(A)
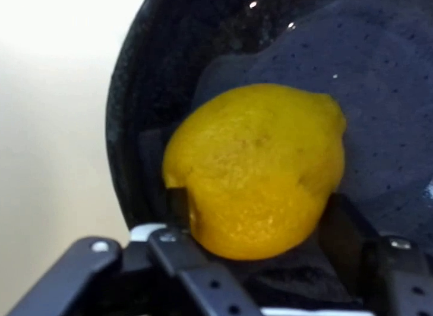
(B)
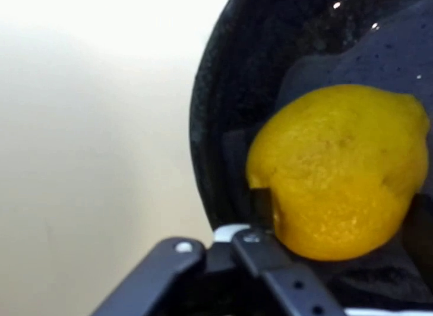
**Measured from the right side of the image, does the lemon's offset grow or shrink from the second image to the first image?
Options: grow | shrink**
grow

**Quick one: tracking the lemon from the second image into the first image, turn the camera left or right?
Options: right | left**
left

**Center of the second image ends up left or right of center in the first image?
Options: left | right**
left

